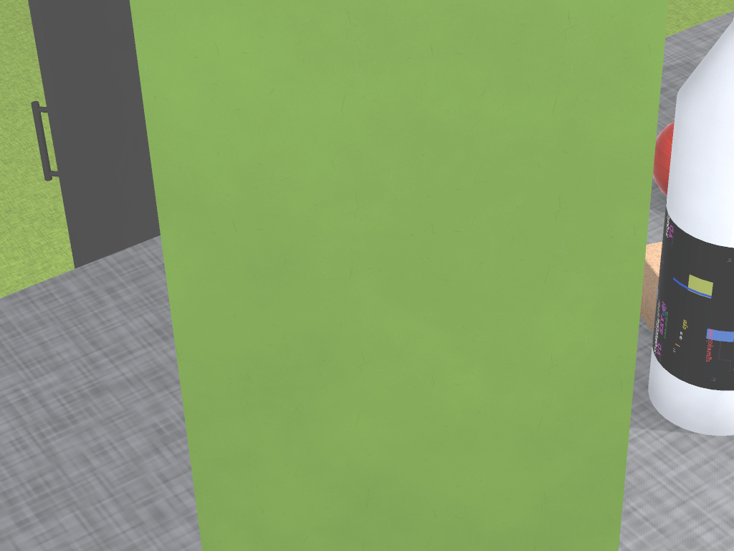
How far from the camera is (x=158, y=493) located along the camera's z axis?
40.61 inches

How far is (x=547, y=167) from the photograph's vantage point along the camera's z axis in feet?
2.15

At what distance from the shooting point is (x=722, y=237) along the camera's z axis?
96.7 centimetres

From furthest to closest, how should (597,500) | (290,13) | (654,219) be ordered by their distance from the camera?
(654,219), (597,500), (290,13)

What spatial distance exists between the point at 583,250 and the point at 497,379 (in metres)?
0.08

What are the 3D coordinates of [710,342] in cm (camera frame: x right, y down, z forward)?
(22.2, 4.3, 101.6)

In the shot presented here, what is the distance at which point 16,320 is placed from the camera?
118.7 cm

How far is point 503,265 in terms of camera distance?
0.69 meters

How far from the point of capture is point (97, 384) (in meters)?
1.12

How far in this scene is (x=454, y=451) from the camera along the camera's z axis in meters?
0.76

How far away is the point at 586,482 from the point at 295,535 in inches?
5.90

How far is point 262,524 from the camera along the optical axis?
792 millimetres

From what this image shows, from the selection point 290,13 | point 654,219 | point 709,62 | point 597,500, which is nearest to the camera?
point 290,13

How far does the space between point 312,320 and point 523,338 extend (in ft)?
0.32

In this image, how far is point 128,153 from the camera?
2474 millimetres

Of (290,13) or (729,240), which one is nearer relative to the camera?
(290,13)

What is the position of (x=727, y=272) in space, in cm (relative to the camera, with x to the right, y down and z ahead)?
(22.5, -0.2, 98.1)

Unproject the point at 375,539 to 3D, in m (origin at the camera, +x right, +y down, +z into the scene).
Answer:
(0.005, 0.133, 0.793)

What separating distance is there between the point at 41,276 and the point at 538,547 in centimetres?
195.5

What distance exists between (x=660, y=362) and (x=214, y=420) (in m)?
0.41

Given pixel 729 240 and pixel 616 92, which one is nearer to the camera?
pixel 616 92

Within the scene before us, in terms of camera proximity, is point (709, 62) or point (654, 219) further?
point (654, 219)

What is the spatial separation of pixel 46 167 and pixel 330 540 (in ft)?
5.08
